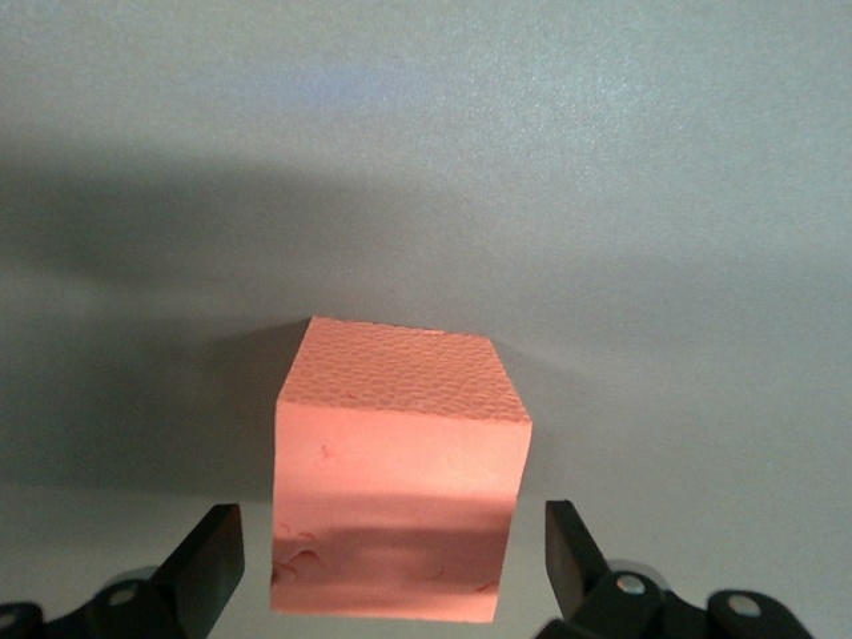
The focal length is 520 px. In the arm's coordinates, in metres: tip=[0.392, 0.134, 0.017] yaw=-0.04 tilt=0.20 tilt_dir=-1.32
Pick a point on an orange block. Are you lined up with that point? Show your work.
Orange block: pixel (404, 426)
Spot straight below the gripper: (394, 509)
Gap right in the image ≈ 0.003 m
Gap up in the image ≈ 0.048 m
Image right, in the arm's axes = (cos(yaw), sin(yaw)) = (cos(-0.04), sin(-0.04)) = (0.999, -0.040)
Image up, in the arm's axes = (-sin(yaw), cos(yaw)) = (0.040, 0.999)
Move = gap right × image right + gap up × image up = 0.003 × (0.999, -0.040) + 0.048 × (0.040, 0.999) = (0.005, 0.048) m
Target = tip + move = (0.392, 0.134) + (0.005, 0.048) = (0.397, 0.182) m
Length of the move = √(0.005² + 0.048²) = 0.048 m
Lined up (within 0.02 m)? 0.048 ≥ 0.02, so no
